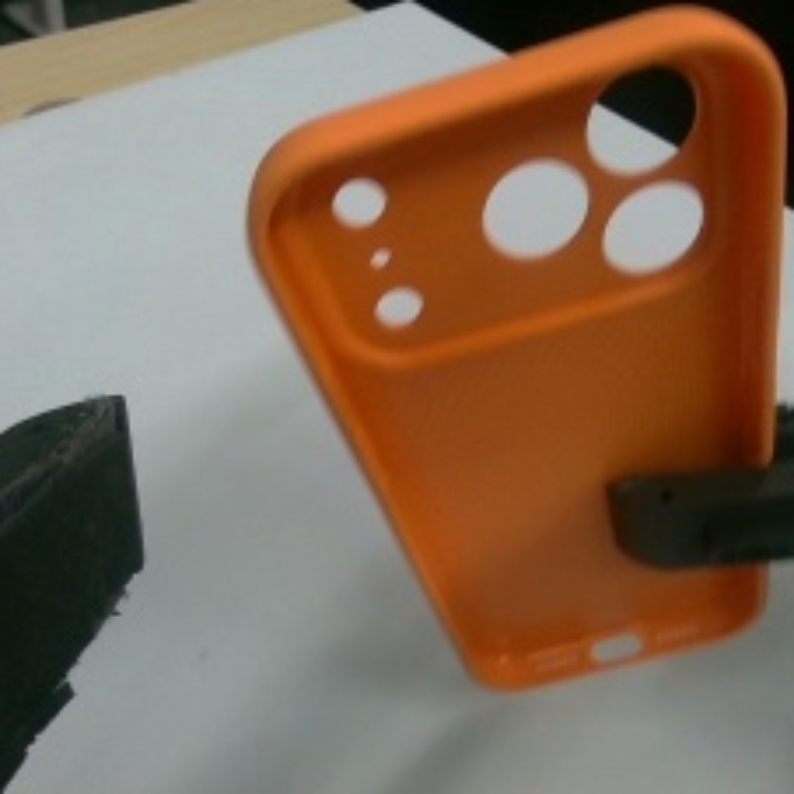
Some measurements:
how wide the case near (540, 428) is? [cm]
About 7.5 centimetres.
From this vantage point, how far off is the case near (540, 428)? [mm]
It's roughly 140 millimetres from the lens.
